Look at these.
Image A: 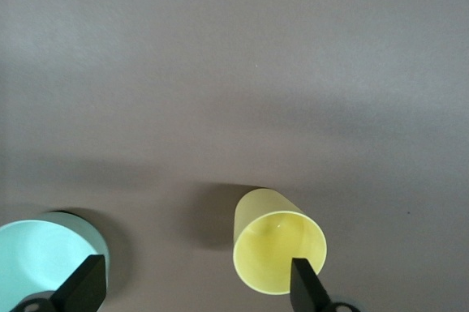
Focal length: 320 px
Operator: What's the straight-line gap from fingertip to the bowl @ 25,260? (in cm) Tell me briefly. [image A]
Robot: Distance from the fingertips to the bowl @ 25,260: 26.0 cm.
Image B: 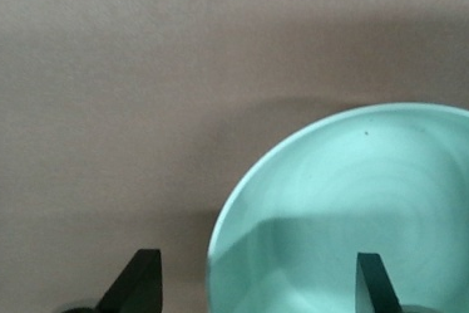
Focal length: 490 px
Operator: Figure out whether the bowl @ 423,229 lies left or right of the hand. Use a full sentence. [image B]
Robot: Relative to the gripper, the bowl @ 423,229 is on the right.
